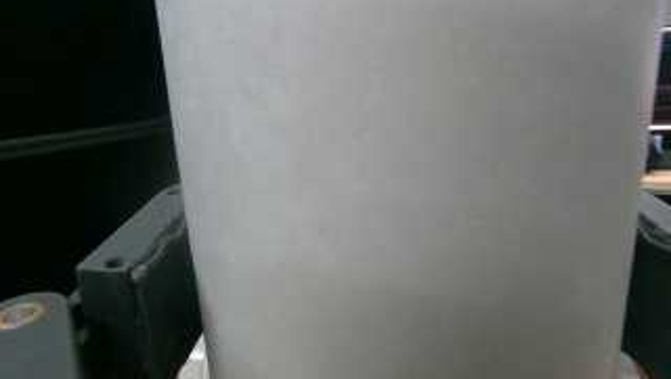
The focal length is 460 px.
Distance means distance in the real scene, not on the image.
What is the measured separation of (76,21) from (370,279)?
1.282 meters

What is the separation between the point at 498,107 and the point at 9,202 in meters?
1.204

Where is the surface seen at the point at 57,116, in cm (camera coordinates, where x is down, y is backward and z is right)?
(-17.2, -108.5, -64.4)

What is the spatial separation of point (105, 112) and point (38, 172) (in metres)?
0.222

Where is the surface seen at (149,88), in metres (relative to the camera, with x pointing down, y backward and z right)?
(-0.282, -1.291, -0.516)

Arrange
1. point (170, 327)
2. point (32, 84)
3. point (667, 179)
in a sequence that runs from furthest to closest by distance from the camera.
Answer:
point (667, 179) > point (32, 84) > point (170, 327)

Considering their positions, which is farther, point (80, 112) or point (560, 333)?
point (80, 112)

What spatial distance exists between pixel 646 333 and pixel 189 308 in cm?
7.7

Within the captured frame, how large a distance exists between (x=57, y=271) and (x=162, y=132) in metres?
0.444

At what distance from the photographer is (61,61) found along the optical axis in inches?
42.61

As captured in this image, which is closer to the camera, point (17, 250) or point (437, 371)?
point (437, 371)

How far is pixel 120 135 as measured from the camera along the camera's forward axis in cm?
121.0

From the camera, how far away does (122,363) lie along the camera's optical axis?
0.069m

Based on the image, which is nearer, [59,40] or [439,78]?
[439,78]

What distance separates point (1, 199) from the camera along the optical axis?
3.282ft

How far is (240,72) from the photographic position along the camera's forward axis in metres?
0.052

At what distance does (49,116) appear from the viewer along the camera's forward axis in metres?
1.070

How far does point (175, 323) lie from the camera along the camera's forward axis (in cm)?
7.5

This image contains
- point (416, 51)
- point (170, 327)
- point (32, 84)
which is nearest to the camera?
point (416, 51)

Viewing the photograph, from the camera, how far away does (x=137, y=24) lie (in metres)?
1.242

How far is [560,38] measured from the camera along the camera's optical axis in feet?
0.149

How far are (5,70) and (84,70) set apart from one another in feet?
0.563

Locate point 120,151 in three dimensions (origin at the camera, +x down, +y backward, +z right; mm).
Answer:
(-100, -1223, -563)
